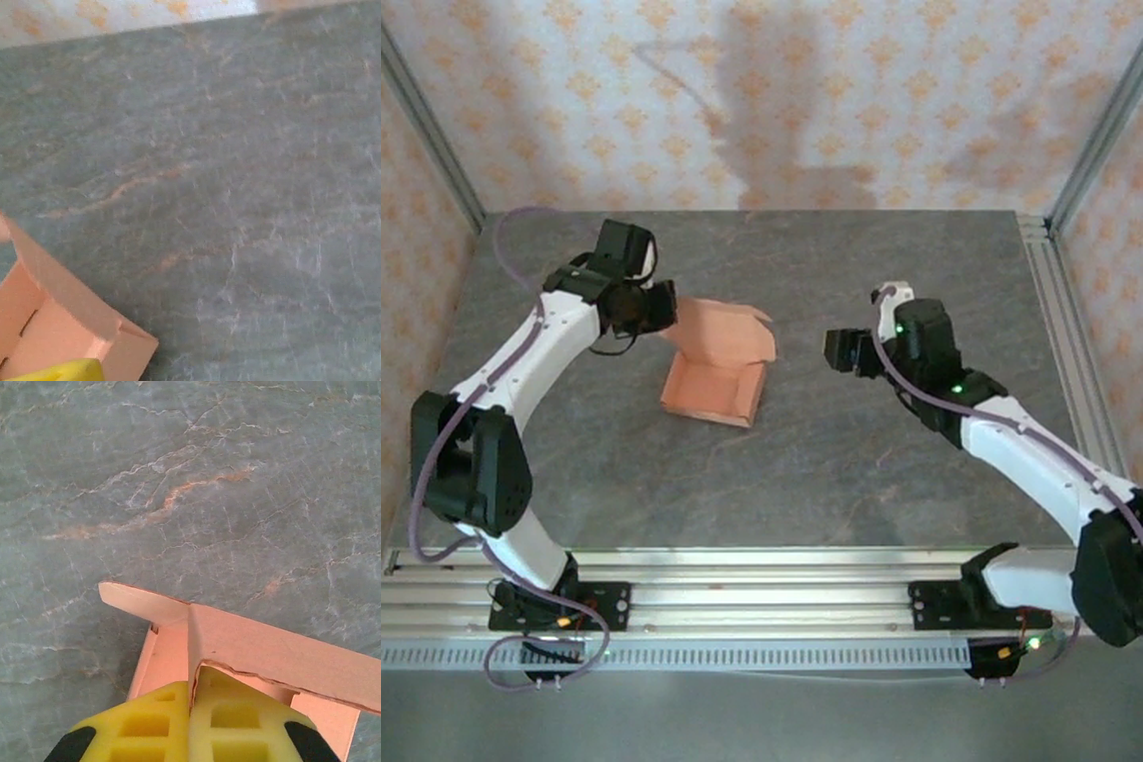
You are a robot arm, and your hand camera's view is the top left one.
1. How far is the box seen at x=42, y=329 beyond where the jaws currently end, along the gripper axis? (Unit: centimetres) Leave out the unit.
19.0
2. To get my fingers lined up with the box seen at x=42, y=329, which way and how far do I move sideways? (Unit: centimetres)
left 17.4
